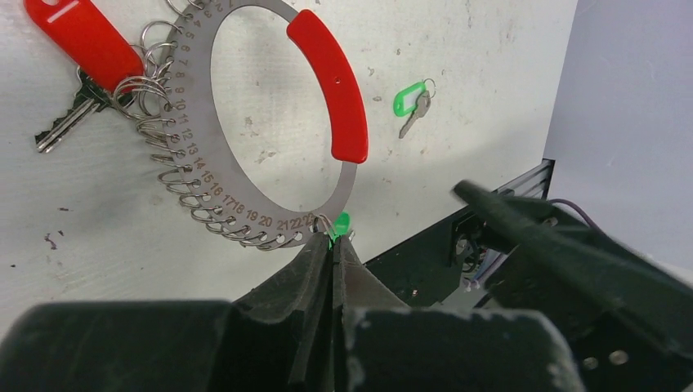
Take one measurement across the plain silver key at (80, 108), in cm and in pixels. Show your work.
Actual span ~ 3.2 cm
Opposite edges: (57, 145), (96, 84)
Apparent span = sqrt((96 - 57)**2 + (145 - 84)**2) = 72 px
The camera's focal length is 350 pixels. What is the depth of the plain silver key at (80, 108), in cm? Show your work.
Depth = focal length * actual span / apparent span = 350 * 3.2 / 72 = 15.6 cm
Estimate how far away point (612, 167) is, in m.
0.657
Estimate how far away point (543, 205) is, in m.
0.182
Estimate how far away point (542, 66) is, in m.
0.546
